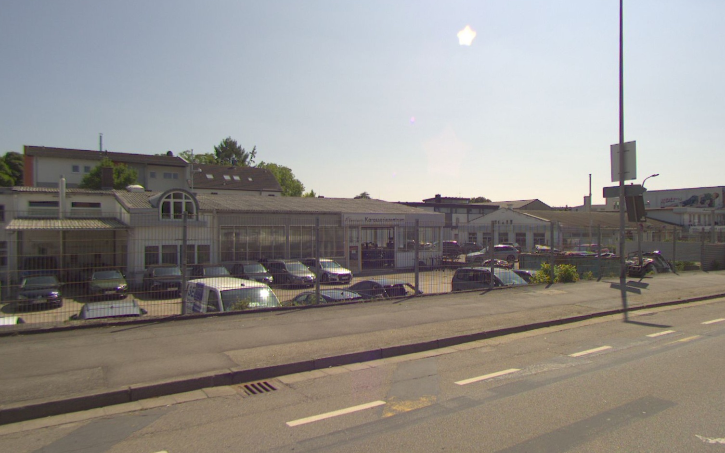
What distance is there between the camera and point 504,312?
9014 millimetres

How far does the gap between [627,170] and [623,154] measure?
1.73 ft

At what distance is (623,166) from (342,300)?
1076 cm

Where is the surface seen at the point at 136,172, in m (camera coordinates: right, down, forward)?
(-29.68, -6.78, 63.47)

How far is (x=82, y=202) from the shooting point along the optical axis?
34.1m

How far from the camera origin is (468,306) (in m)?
9.32

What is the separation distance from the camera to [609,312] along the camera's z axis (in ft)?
31.1

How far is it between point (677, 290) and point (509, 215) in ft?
174

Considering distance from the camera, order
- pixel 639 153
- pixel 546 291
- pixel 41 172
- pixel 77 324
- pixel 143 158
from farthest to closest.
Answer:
pixel 143 158 > pixel 41 172 > pixel 639 153 > pixel 546 291 > pixel 77 324

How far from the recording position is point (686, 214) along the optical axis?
3025 inches

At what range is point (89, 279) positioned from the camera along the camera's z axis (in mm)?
7098

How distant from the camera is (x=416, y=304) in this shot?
9.37 m

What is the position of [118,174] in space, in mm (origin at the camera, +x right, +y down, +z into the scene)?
(-29540, -5990, 58482)

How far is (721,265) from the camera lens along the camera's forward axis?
64.8ft

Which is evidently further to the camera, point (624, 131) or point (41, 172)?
point (41, 172)

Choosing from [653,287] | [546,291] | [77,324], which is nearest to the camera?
[77,324]

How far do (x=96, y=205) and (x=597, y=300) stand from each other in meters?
37.3

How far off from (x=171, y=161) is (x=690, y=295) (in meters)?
65.7

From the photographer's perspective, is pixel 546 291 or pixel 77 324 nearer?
pixel 77 324

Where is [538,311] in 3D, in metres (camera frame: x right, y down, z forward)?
(3.40, 1.58, 9.13)

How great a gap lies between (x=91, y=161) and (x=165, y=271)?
61934mm

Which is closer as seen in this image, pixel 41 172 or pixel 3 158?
pixel 41 172

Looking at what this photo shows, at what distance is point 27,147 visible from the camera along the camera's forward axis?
2407 inches
